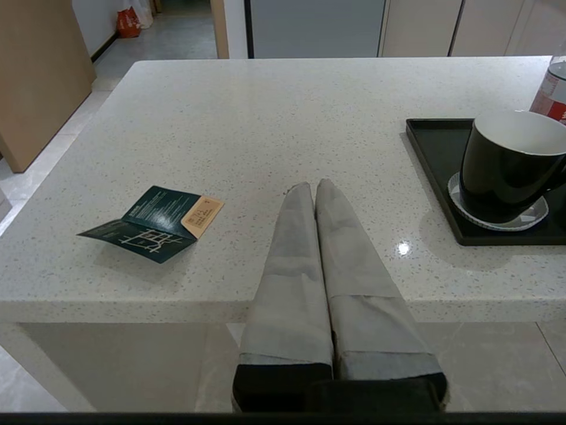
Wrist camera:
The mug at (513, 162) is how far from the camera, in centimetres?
35 centimetres
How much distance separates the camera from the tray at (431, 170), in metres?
0.47 metres
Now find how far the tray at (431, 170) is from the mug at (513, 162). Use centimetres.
12 centimetres
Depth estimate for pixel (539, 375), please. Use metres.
1.14 metres
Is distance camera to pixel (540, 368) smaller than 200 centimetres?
yes
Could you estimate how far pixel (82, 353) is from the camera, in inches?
17 inches
